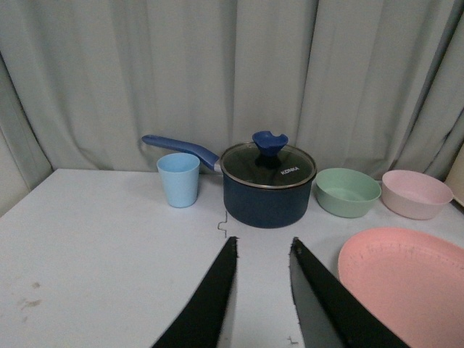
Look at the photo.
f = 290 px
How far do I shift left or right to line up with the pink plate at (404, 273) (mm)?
right: 240
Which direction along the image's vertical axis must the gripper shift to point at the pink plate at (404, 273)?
down
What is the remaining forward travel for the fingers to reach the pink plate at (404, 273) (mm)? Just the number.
210
